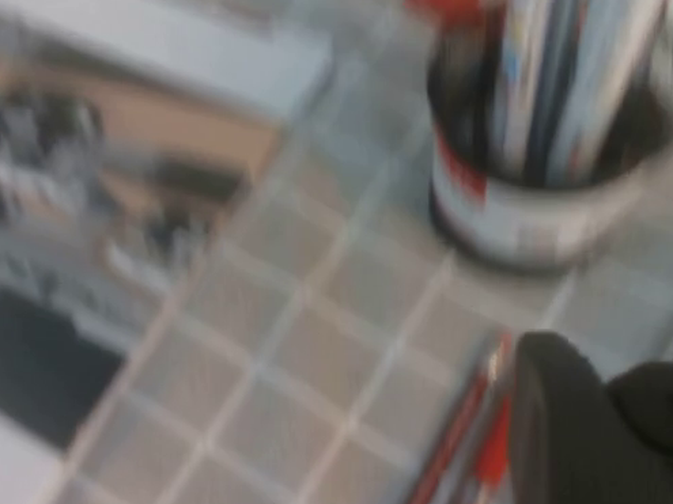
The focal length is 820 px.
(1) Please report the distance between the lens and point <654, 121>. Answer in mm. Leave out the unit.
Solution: 309
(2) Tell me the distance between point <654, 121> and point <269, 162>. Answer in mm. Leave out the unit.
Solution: 168
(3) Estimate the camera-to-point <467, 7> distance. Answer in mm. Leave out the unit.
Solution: 405
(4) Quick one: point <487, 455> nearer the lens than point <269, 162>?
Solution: Yes.
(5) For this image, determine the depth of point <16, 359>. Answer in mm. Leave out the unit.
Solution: 357
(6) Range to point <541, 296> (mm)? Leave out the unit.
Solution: 360
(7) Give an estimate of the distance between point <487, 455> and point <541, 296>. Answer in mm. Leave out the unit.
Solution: 76
